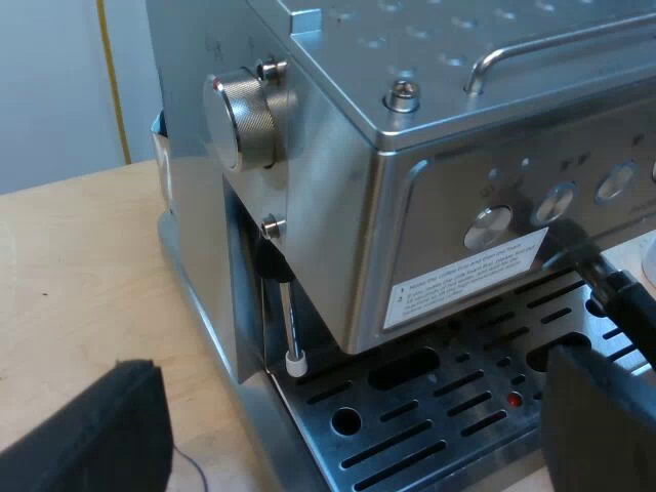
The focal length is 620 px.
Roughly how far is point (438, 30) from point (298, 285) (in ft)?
0.649

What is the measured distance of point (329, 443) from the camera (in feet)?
1.274

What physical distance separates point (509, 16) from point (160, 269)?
0.409 m

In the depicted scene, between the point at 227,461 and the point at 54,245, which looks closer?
the point at 227,461

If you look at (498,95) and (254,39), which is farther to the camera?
(254,39)

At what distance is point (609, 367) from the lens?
0.343 ft

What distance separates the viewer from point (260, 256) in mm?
320

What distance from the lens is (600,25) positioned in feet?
0.641

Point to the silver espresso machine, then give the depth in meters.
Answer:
(410, 133), 0.167 meters

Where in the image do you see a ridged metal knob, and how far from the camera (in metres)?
(241, 117), 0.224 metres

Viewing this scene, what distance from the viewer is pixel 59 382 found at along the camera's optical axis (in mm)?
466

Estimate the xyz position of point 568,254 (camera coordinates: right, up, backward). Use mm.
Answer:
(96, 3, -259)

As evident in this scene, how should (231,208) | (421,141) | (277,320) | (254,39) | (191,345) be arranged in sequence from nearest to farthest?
(421,141), (254,39), (231,208), (277,320), (191,345)

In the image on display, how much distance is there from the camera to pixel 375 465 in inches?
14.96

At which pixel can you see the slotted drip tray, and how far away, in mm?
[431, 410], 410 mm

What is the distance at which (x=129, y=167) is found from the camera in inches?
25.06

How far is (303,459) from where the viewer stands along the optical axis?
0.382 m

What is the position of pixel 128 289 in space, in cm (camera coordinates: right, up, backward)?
(-17.6, -2.4, -53.0)

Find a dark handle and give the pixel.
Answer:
(600, 272)

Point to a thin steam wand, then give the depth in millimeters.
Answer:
(292, 328), 364 millimeters

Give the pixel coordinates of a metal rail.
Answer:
(554,41)

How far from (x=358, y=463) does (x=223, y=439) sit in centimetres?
11.4

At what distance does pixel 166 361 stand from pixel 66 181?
0.243m
